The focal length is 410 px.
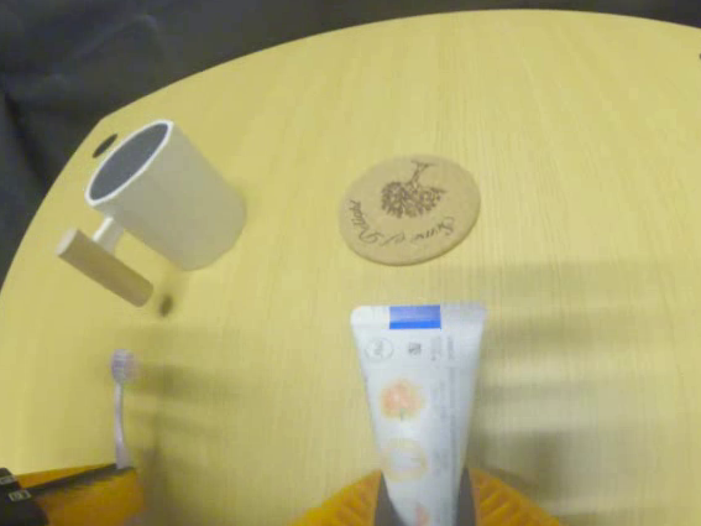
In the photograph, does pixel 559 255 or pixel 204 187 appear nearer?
pixel 559 255

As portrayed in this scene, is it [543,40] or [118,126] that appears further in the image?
[118,126]

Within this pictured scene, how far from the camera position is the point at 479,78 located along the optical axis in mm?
318

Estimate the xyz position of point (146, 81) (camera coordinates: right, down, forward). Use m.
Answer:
(-0.428, -0.424, 0.646)

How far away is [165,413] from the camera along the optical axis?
22.8cm

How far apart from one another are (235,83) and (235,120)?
5.06 inches

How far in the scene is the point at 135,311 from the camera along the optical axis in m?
0.290

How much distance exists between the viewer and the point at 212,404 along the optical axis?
21.9 cm

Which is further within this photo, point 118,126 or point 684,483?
point 118,126

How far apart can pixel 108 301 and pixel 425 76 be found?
0.376m

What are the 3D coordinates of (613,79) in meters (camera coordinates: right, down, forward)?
(0.227, -0.205, 0.270)

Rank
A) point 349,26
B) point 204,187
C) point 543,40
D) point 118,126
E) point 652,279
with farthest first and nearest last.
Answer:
point 118,126, point 349,26, point 543,40, point 204,187, point 652,279

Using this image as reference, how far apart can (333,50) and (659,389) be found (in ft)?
1.710

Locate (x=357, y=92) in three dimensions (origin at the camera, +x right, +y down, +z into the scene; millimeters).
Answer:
(0, -191, 358)

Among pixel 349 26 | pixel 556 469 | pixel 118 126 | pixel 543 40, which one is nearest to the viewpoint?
pixel 556 469

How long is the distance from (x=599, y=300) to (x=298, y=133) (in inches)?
11.38

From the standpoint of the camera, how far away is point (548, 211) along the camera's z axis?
216 mm

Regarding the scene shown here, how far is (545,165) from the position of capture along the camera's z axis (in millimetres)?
236

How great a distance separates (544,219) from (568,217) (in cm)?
1.5

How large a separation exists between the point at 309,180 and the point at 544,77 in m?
0.235

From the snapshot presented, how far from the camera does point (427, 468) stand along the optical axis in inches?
3.97

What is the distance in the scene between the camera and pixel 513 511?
0.294ft

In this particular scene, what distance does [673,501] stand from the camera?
0.343ft
